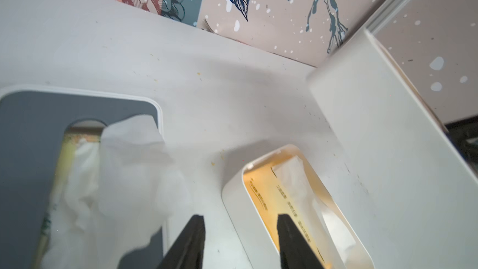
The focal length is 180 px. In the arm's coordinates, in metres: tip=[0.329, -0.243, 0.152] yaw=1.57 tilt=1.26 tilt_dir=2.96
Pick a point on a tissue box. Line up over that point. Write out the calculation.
Tissue box: pixel (261, 250)
Going straight down, the gripper lands at: (174, 260)
Offset right in the image ≈ 0.085 m
Offset up in the image ≈ 0.010 m
Image right, in the arm's axes = (cos(yaw), sin(yaw)) = (cos(1.57), sin(1.57)) = (0.001, 1.000)
Image up, in the arm's axes = (-sin(yaw), cos(yaw)) = (-1.000, 0.001)
Move = offset right · image right + offset up · image up = 0.085 · (0.001, 1.000) + 0.010 · (-1.000, 0.001) = (-0.010, 0.085) m
New position = tip + move = (0.329, -0.243) + (-0.010, 0.085) = (0.319, -0.158) m
Length of the move = √((-0.010)² + 0.085²) = 0.086 m
Lined up to begin with (within 0.02 m)? 0.086 ≥ 0.02, so no
